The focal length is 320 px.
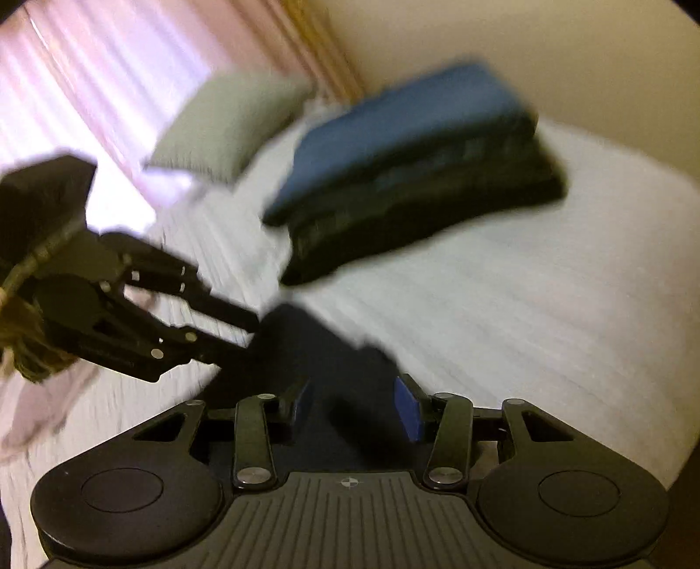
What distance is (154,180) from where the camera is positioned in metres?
1.31

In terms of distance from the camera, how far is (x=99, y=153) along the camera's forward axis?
110.2 centimetres

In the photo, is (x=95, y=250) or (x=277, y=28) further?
(x=277, y=28)

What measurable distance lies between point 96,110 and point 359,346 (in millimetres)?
1656

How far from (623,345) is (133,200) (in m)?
1.74

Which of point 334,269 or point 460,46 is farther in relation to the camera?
point 460,46

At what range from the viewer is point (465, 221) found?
0.971 feet

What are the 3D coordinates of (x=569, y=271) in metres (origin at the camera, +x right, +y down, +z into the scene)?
(0.174, -0.025, 0.207)

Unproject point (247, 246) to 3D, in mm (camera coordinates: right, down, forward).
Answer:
(-148, -89, 490)

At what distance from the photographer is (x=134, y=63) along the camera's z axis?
966mm

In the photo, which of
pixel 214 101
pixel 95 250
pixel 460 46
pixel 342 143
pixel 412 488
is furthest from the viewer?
pixel 460 46

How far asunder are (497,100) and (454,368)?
249 millimetres

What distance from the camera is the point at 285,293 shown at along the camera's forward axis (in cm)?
37.0

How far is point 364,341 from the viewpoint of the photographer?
269 mm

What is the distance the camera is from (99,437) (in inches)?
15.86

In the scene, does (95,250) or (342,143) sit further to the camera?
(342,143)

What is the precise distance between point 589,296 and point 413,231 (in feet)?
0.59

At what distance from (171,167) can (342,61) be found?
1.28 metres

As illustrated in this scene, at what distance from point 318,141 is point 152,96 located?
1340 mm

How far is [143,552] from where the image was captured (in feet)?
0.10

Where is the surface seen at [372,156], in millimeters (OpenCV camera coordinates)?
(29, -139, 289)

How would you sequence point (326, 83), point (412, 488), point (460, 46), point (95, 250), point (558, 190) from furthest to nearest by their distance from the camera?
1. point (326, 83)
2. point (460, 46)
3. point (558, 190)
4. point (95, 250)
5. point (412, 488)

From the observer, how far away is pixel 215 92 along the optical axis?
0.65 m
